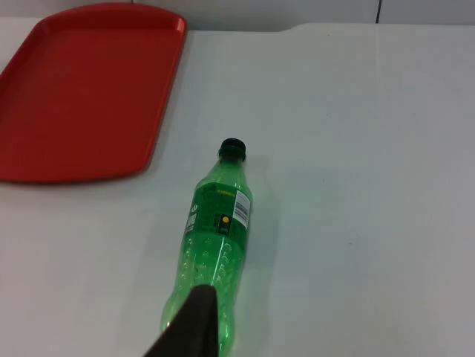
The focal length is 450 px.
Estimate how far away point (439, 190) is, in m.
0.496
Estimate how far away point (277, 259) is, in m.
0.453
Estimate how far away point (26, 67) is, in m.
0.693
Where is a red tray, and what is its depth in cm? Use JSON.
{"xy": [86, 82], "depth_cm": 66.4}
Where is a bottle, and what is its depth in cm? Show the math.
Position in the image: (215, 237)
Opposite edges: (183, 236), (245, 252)
Size in the image = √((245 - 183)² + (252 - 236)²) = 64 px
Physical size ≈ 5.9 cm
Distance from the camera = focal length · physical size / size in the image = 450 · 5.9 / 64 = 41.5 cm
